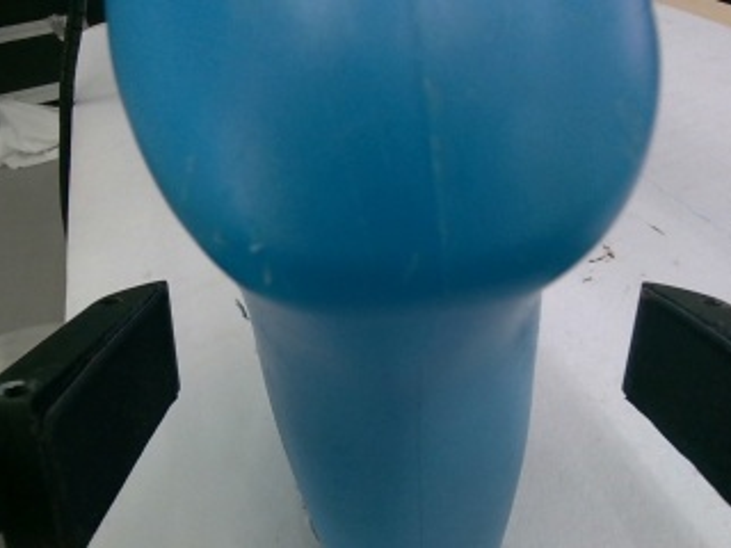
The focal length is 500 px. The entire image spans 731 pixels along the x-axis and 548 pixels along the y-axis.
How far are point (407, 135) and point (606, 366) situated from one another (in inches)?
7.35

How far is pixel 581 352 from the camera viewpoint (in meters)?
0.197

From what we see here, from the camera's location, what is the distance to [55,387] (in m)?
0.061

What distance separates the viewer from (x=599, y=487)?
161 millimetres

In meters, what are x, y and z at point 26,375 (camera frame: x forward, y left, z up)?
(0.062, 0.043, -0.013)

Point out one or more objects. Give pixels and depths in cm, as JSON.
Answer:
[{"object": "bottle", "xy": [384, 229], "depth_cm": 3.5}]

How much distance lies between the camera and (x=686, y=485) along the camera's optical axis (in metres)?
0.159

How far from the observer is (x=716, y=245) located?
0.759 feet

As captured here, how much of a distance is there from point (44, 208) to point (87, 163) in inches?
51.28

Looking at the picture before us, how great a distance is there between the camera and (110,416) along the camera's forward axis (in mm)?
71

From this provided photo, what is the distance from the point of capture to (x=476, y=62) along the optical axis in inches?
1.34

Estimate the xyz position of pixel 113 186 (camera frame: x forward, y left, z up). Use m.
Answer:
(0.307, 0.159, 0.055)

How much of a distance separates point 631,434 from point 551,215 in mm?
168

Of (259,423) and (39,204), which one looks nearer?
(259,423)

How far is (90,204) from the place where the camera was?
0.295 m

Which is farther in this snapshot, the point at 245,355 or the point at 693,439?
the point at 245,355

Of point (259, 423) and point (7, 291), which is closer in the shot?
point (259, 423)

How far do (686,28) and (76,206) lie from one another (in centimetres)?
47.2
